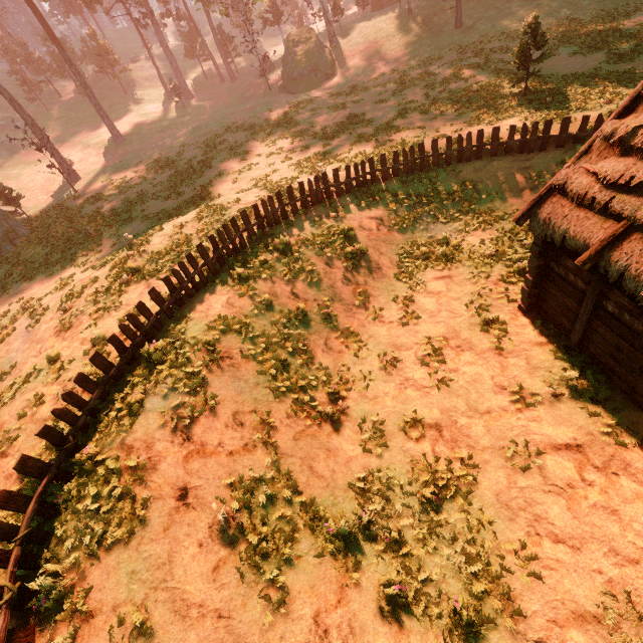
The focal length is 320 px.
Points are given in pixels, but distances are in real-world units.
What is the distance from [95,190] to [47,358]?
2664 centimetres

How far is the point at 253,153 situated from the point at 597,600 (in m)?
28.6

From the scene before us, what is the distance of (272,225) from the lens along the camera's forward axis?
46.1 feet

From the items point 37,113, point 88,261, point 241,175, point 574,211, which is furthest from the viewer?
point 37,113

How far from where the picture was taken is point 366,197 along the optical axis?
50.0 ft

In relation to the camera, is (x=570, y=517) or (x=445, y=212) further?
(x=445, y=212)

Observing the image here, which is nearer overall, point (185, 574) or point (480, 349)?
point (185, 574)

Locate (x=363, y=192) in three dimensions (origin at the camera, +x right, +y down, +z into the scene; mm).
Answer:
(1999, -6190, 15414)

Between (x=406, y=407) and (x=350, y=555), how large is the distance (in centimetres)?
384

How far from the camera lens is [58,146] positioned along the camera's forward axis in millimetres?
45594

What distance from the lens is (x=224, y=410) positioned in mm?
8102

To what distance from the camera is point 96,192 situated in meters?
28.9

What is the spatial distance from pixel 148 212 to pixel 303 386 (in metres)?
19.5

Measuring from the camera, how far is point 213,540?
20.0 feet

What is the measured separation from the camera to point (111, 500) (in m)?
6.36

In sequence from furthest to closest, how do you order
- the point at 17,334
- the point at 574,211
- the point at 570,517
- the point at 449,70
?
the point at 449,70 → the point at 17,334 → the point at 574,211 → the point at 570,517

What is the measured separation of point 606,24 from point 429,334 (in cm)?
2858

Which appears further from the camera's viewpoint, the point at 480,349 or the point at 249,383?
the point at 480,349

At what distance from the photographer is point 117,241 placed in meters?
19.8

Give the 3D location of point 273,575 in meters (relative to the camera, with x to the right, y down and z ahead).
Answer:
(-0.88, 4.67, 5.91)

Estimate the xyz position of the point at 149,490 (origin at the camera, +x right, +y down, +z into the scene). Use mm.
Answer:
(-3438, 3377, 6414)

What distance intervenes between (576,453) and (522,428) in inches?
42.1

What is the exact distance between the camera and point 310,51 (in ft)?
116
